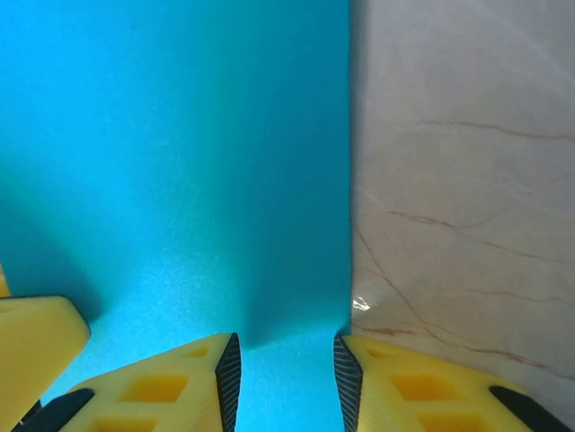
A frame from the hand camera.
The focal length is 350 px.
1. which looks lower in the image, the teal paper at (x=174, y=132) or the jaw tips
the jaw tips
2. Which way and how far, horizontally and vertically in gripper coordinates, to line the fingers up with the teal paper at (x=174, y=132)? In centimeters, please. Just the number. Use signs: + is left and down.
[+2.6, -5.5]
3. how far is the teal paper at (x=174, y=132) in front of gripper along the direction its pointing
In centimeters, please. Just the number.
1.1
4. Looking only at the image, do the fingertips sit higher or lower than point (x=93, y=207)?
lower
